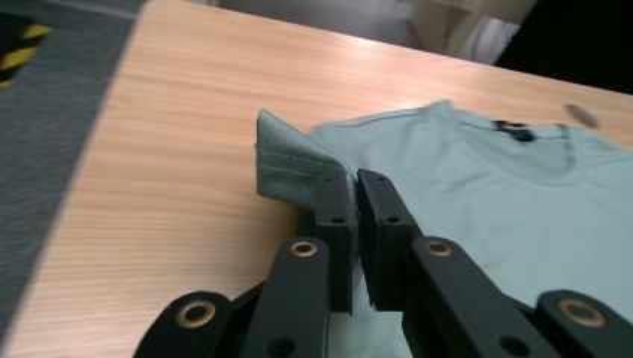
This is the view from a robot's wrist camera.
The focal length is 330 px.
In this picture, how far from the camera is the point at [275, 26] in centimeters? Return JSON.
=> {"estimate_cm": 35.6}
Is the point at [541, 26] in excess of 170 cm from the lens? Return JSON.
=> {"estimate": false}
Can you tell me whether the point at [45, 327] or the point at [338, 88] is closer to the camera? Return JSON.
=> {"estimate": "point at [45, 327]"}
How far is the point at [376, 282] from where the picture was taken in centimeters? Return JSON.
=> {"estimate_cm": 8.3}
